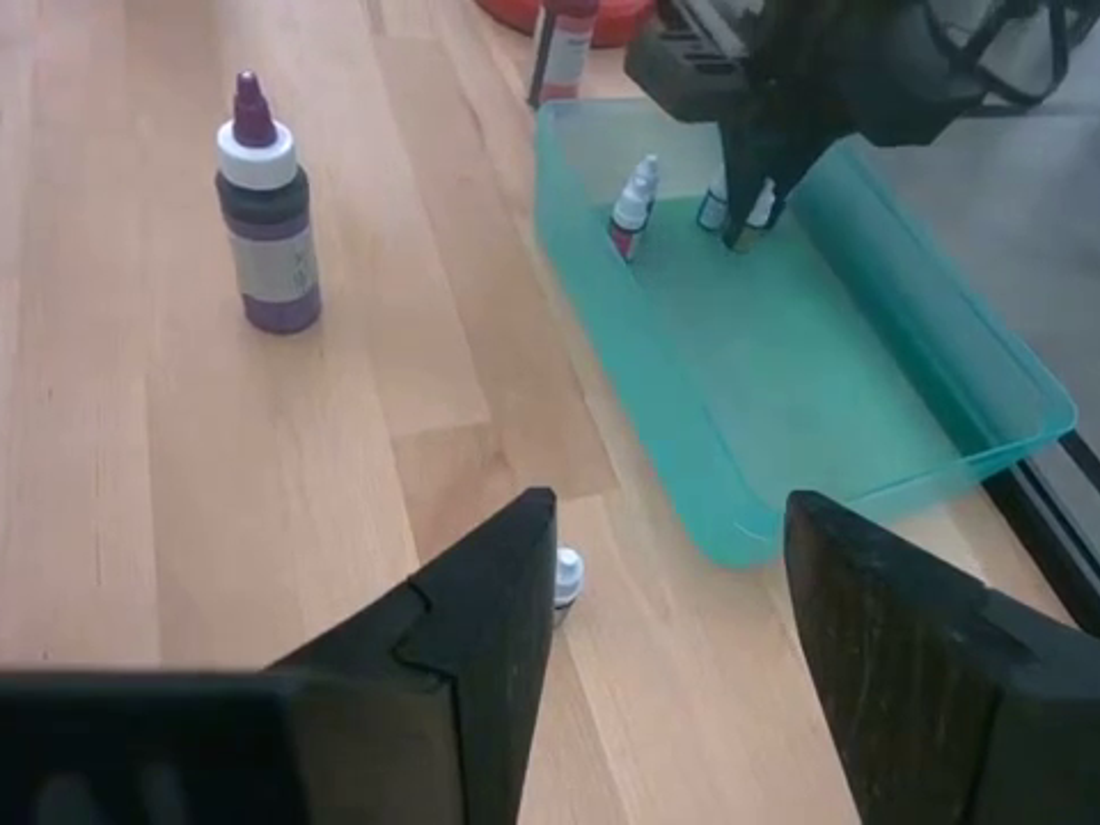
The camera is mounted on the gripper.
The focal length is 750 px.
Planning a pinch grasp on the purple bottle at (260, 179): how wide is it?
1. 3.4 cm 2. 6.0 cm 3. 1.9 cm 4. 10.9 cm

1.

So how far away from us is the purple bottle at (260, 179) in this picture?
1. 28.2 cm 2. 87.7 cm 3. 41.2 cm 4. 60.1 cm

1.

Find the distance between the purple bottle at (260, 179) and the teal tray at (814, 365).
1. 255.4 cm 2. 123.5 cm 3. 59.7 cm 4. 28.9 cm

4.

